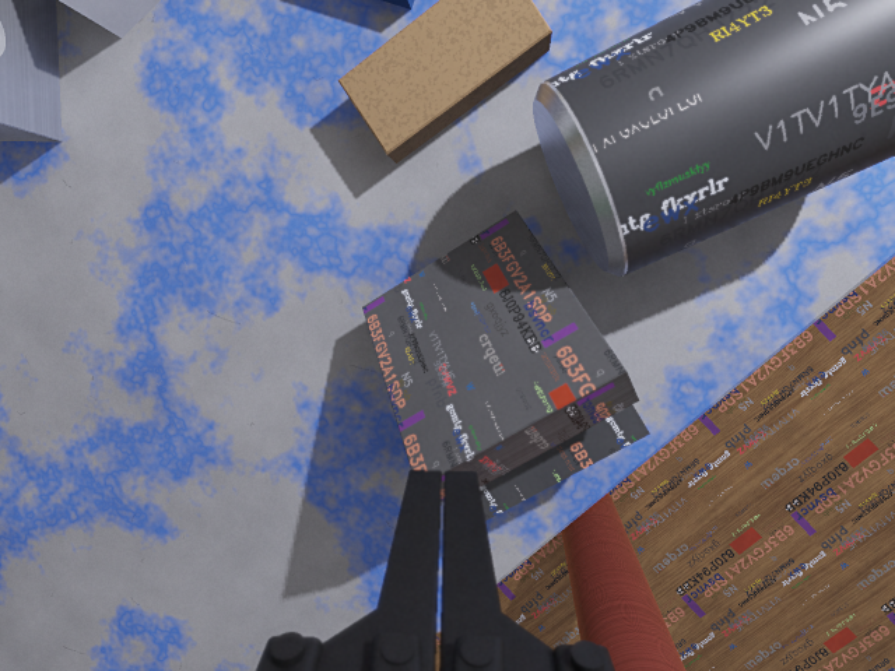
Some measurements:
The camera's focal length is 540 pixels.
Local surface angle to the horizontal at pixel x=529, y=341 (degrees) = 42
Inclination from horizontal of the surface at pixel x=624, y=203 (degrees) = 22
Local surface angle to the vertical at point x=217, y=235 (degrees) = 90
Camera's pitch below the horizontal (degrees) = 80
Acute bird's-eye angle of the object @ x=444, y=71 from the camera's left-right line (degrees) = 34
